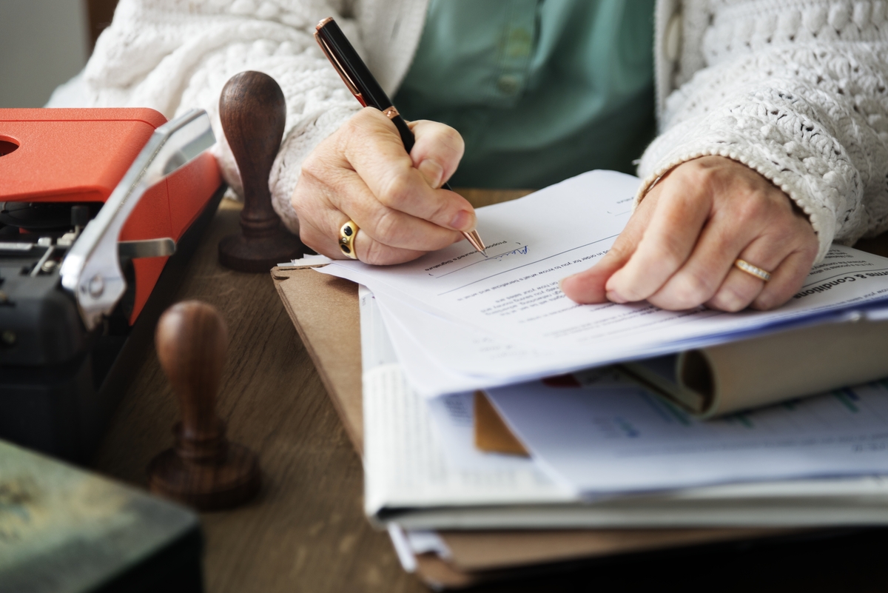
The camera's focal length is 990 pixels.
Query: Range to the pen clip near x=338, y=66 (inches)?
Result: 20.1
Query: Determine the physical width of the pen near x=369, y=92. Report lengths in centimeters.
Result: 1.3
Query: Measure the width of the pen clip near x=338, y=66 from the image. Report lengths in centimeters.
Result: 0.4
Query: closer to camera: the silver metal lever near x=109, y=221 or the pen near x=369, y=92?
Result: silver metal lever
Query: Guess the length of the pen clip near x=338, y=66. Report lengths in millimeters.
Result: 47
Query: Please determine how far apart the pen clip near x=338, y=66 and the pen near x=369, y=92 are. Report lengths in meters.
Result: 0.022
